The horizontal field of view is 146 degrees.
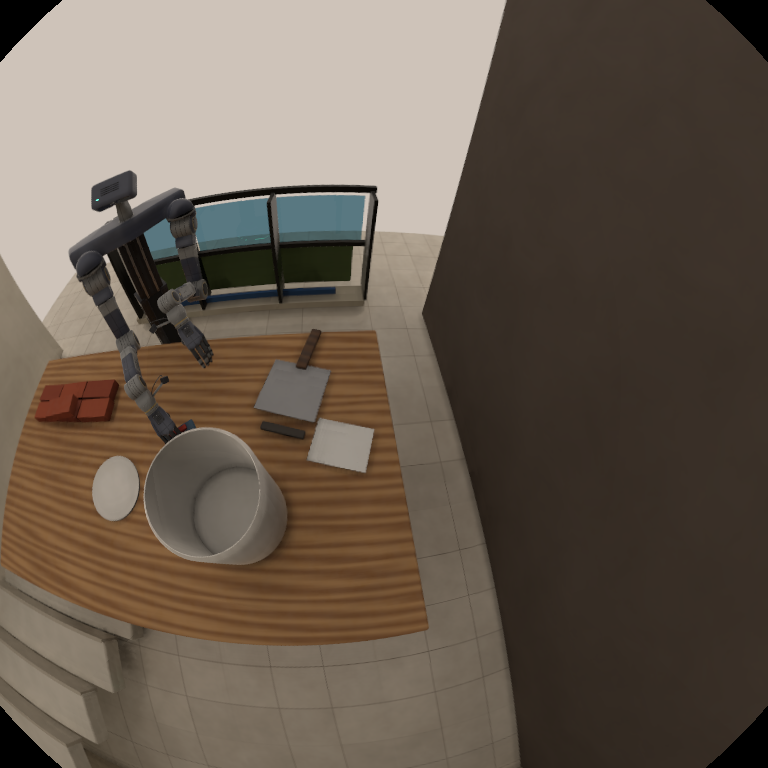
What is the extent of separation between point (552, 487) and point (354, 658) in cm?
139.3

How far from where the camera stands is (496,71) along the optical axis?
3.075ft

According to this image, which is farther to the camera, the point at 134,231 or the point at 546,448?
the point at 546,448

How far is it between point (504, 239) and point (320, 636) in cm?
183.2

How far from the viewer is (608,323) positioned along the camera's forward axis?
2.575 feet

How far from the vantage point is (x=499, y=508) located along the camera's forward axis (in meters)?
1.508

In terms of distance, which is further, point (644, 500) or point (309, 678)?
point (309, 678)

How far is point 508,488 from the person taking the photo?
4.688ft

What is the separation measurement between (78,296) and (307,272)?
336.9 cm

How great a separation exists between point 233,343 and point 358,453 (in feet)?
2.610

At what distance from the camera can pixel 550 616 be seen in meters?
0.953

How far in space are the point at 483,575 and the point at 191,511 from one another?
1.627m

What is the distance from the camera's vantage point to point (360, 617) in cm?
76.3

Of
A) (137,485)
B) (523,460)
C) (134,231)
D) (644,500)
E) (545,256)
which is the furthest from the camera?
(523,460)

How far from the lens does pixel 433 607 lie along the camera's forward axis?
1397 mm

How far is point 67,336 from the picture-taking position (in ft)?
6.727

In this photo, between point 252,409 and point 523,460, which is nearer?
point 252,409

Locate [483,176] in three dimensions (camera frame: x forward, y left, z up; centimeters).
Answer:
(138.0, -57.0, 118.8)

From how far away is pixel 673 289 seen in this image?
518 millimetres

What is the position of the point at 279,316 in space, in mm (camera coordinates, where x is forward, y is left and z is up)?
(2493, 915, 591)

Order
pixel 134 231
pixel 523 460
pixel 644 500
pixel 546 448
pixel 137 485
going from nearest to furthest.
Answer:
pixel 644 500 → pixel 134 231 → pixel 137 485 → pixel 546 448 → pixel 523 460

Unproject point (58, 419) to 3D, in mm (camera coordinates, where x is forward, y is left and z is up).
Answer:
(853, 1603, -175)

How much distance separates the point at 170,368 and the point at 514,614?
2.210m
